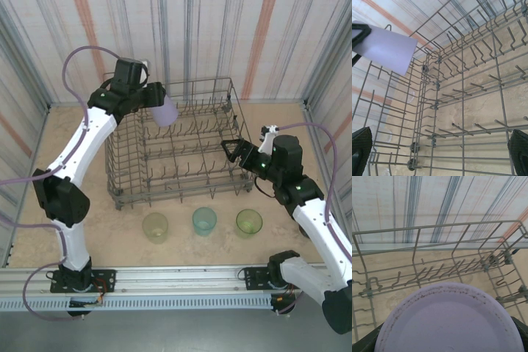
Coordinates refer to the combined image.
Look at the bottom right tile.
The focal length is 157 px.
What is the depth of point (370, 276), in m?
0.39
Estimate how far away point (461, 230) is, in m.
0.49
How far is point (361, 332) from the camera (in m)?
0.33
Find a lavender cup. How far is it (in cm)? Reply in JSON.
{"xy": [449, 328], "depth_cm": 7.4}
